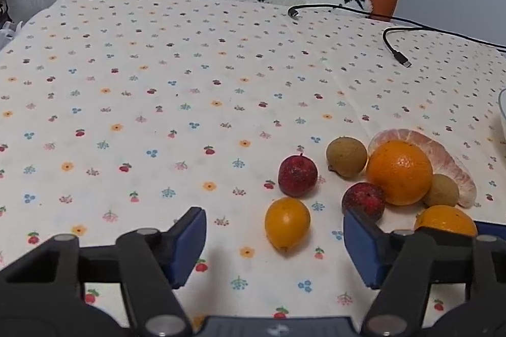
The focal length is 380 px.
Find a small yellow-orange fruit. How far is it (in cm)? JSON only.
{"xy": [287, 224], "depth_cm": 18.7}
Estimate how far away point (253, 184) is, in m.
0.23
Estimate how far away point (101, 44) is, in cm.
33.1
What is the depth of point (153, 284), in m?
0.07
